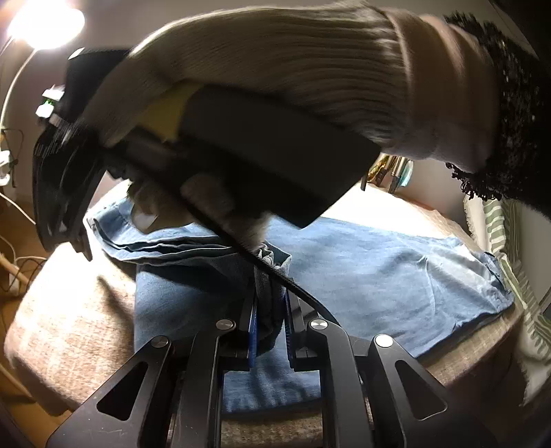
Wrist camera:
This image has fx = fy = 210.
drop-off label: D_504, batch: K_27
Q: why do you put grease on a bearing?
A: Grease cuts friction and wear between the moving parts and helps keep out dirt and moisture.
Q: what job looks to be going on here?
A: Someone seems to be folding or arranging a garment with hand-held grippers.
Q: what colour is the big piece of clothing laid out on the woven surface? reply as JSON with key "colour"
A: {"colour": "blue"}
Q: Need the farther of the spot at (153,150) and the spot at (411,212) from the camera. Format: JSON
A: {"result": "spot at (411,212)"}
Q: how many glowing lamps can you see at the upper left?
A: Just one
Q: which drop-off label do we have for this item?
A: The drop-off label is D_504.
Q: Check: the light blue denim pants located at (378,275) nearer than 0.1 metres to camera? Format: JSON
A: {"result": false}
